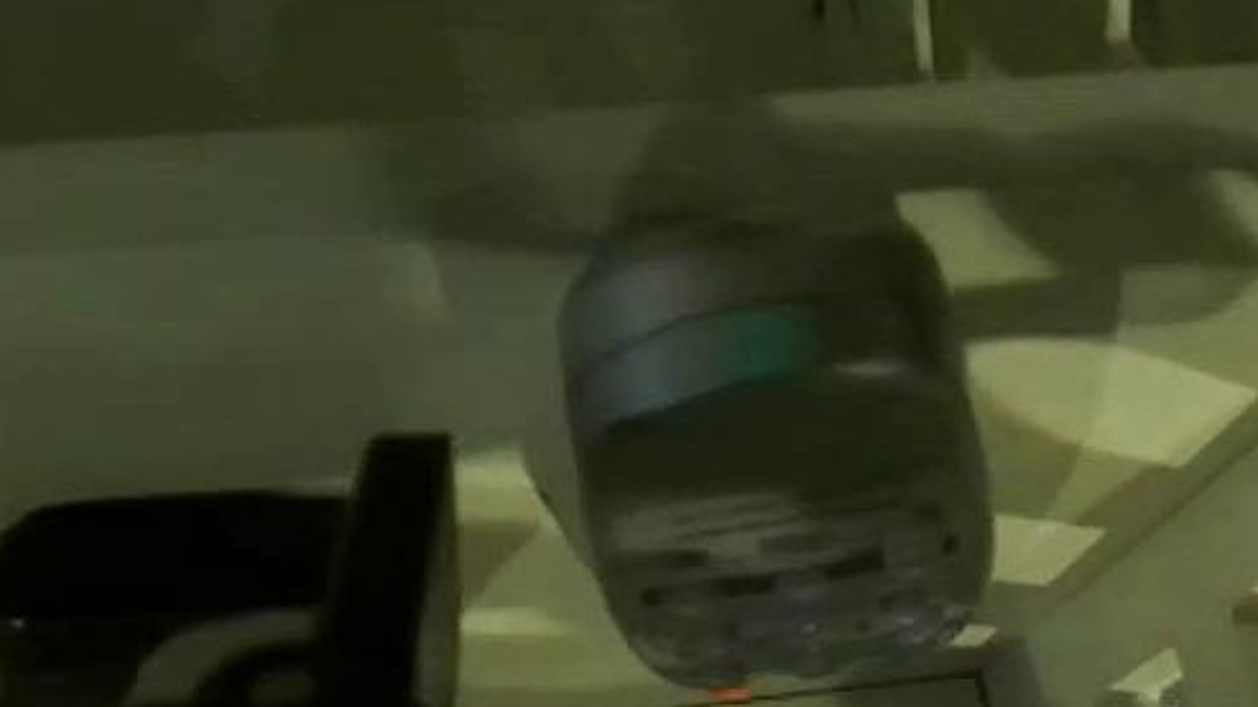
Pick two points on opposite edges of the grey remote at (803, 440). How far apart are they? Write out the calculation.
Physical size: about 3.8 cm
Edge pixels: (571, 465), (975, 423)
Size in pixels = sqrt((975 - 571)^2 + (465 - 423)^2) = 406 px
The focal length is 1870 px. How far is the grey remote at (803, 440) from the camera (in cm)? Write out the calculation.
Depth = focal length * physical size / size in pixels = 1870 * 3.8 / 406 = 17.5 cm
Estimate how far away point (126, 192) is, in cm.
16.9
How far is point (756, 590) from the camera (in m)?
0.21
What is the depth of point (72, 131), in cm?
43.5
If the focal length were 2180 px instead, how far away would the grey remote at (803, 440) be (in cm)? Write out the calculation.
Depth = focal length * physical size / size in pixels = 2180 * 3.8 / 406 = 20.4 cm
